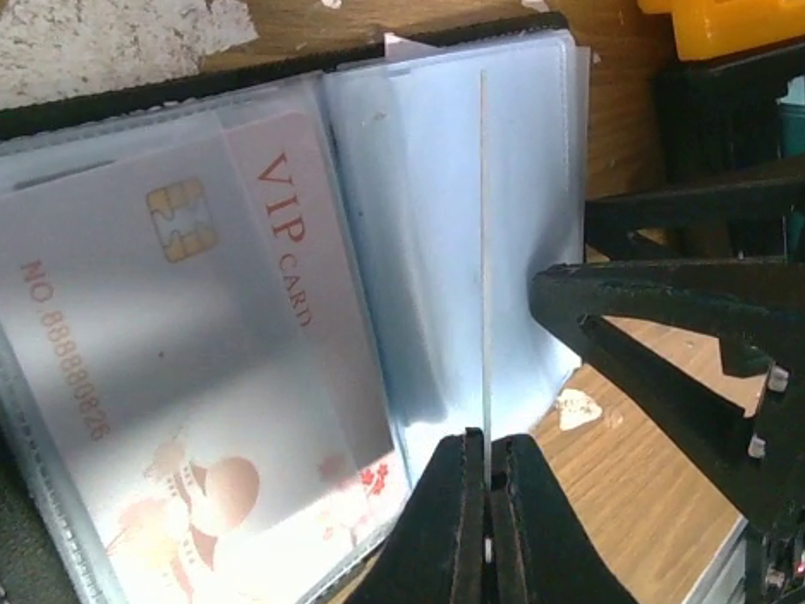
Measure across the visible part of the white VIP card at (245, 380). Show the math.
Real size ≈ 5.5 cm
Opposite edges: (51, 438), (370, 343)
Size in pixels = √((370 − 51)² + (438 − 343)²) = 333 px
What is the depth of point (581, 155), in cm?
17.9
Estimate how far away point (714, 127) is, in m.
0.20
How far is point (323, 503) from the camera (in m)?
0.13
